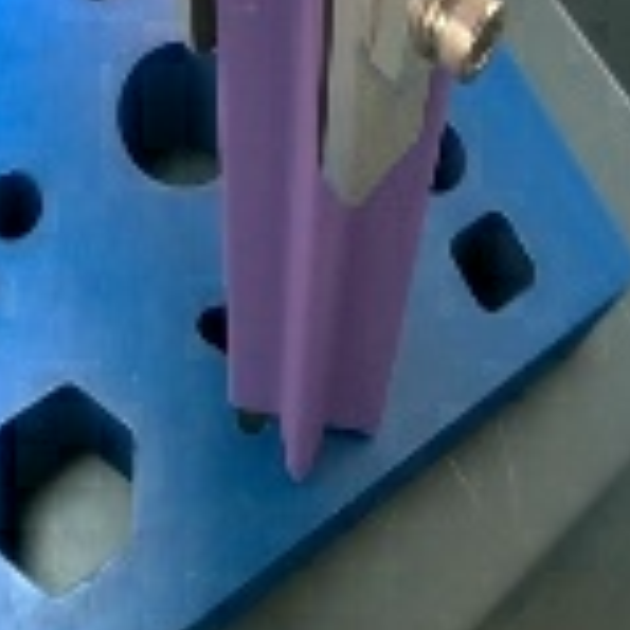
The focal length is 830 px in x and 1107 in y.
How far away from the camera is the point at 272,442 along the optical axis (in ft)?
0.776

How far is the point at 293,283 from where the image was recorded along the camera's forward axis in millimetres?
184

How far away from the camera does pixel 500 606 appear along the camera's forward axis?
28.0 centimetres

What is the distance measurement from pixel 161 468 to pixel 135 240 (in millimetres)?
54

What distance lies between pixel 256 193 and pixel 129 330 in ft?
0.280

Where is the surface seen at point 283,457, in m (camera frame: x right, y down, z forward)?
(-0.009, 0.030, 0.236)

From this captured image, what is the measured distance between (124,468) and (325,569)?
71 millimetres

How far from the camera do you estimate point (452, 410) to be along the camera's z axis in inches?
9.73

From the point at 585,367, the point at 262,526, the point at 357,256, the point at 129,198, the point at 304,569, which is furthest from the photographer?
the point at 585,367

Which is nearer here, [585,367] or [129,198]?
[129,198]

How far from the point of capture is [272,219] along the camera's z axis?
0.174 metres

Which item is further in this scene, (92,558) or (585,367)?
(585,367)

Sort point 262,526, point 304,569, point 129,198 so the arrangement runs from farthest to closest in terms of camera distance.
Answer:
1. point 304,569
2. point 129,198
3. point 262,526

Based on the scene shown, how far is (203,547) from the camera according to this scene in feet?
0.738

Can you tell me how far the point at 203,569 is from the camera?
22.4cm

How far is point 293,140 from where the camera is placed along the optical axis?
0.158 m

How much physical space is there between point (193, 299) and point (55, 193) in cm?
5.0

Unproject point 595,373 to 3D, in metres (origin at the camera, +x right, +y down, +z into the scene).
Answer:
(0.103, 0.016, 0.313)

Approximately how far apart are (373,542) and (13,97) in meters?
0.162

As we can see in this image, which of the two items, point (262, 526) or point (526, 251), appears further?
point (526, 251)

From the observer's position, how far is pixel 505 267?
279 mm

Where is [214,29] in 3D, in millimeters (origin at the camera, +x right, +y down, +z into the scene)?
(-19, -40, 151)
